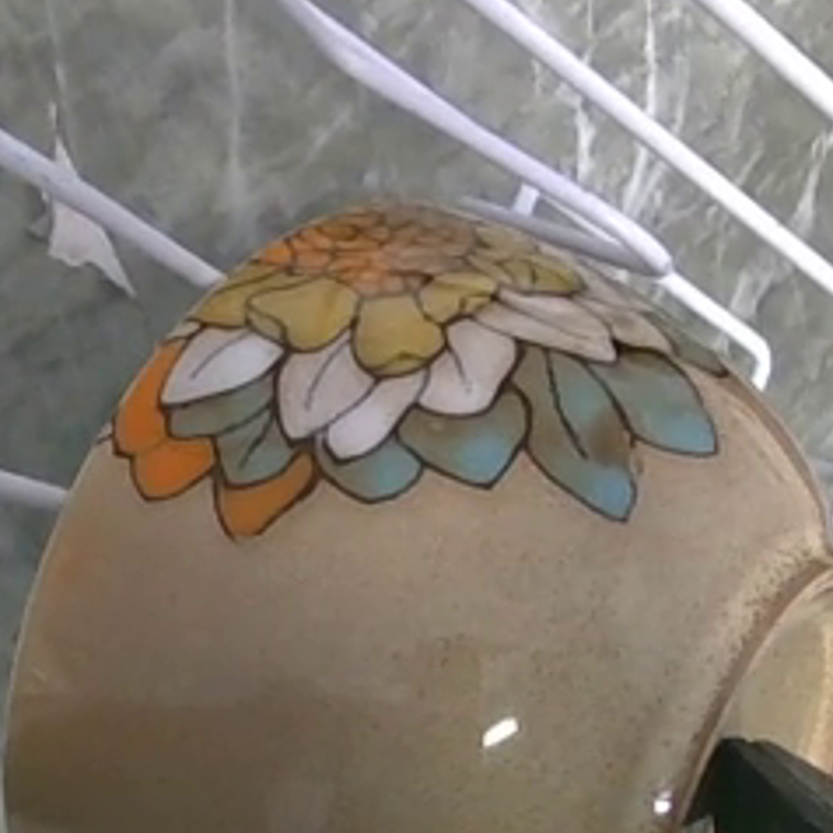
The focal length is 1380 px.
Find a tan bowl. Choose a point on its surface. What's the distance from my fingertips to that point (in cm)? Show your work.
Where the fingertips would meet: pixel (318, 763), depth ≈ 14.9 cm
Tan bowl: pixel (414, 806), depth ≈ 12.9 cm
Ahead = object depth - fingertip depth = 12.9 - 14.9 = -2.0 cm
Right of the fingertips ≈ 1.0 cm
Down from the fingertips ≈ 0.2 cm
Distance = √(ahead² + right² + down²) = √((-2.0)² + 1.0² + 0.2²) = 2.2 cm
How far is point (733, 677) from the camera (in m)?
0.134
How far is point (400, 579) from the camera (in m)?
0.129
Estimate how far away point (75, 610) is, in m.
0.137
